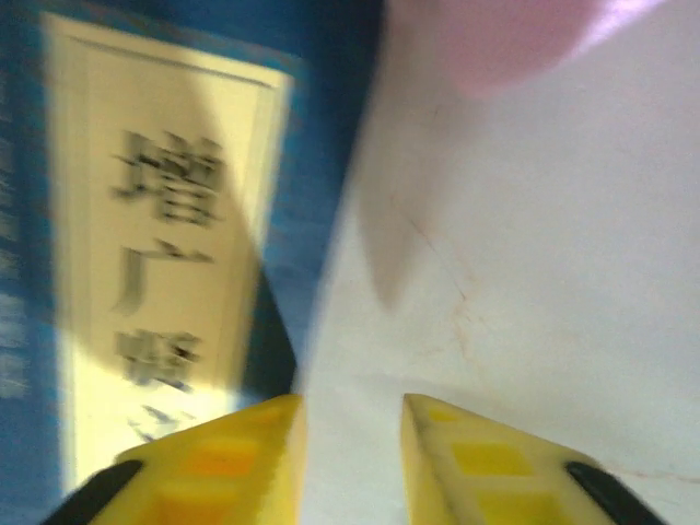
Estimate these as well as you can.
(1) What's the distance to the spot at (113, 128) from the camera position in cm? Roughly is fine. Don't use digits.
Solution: nine centimetres
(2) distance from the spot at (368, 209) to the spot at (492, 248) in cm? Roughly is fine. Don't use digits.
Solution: three centimetres
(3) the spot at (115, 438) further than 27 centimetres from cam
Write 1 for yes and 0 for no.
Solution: 0
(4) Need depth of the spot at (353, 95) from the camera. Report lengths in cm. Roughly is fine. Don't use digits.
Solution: eight centimetres
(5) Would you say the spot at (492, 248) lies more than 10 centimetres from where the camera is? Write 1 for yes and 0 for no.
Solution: 0
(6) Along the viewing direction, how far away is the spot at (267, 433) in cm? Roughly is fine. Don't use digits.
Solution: seven centimetres
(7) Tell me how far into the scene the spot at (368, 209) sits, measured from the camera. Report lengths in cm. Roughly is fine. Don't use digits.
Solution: nine centimetres
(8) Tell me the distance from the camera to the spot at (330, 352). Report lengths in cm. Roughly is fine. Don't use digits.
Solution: ten centimetres
